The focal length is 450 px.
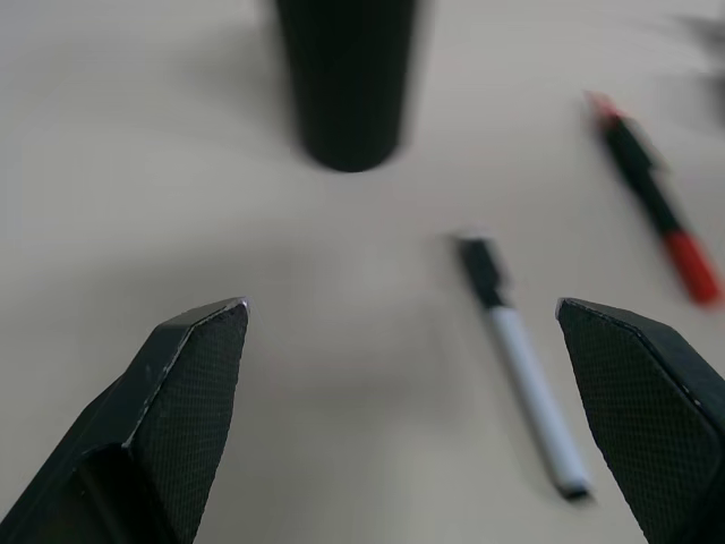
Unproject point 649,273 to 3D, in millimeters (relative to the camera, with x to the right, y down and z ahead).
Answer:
(126, 0, 193)

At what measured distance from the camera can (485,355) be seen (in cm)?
16.9

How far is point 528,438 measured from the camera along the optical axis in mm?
152

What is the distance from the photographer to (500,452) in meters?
0.15

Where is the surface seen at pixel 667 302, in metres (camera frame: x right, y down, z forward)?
(0.129, 0.012, 0.186)

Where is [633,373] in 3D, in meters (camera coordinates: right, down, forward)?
(0.046, 0.017, 0.074)

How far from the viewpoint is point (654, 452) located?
69mm

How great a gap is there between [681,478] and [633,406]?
0.044ft

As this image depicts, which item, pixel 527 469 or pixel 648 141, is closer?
pixel 527 469

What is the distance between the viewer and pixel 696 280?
182mm

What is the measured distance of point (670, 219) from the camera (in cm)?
19.8

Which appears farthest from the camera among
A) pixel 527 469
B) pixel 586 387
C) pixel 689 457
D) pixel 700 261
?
pixel 700 261

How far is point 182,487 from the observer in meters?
0.07

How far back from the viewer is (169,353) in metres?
0.07

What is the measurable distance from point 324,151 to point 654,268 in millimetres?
159

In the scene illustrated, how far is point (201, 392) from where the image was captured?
0.07 meters

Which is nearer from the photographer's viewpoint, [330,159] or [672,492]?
[672,492]

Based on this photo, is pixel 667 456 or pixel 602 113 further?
pixel 602 113

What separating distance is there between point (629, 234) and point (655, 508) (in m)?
0.17

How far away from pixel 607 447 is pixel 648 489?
1.3cm

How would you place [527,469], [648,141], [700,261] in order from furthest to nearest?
1. [648,141]
2. [700,261]
3. [527,469]

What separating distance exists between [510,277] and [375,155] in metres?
0.09

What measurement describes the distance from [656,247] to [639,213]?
2.0cm
